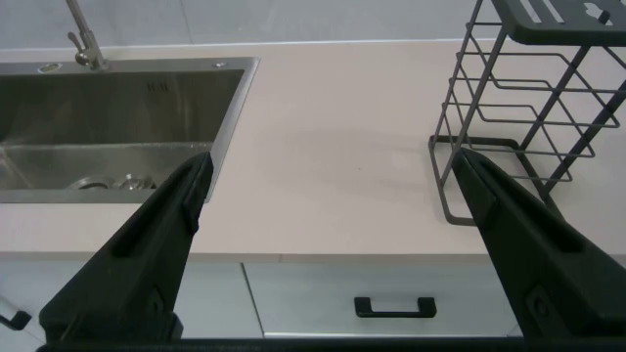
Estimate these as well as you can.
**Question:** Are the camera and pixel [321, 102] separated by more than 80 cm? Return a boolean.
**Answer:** false

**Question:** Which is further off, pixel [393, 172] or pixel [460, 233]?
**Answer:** pixel [393, 172]

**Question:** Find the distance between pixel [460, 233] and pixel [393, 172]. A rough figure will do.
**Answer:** 11 cm

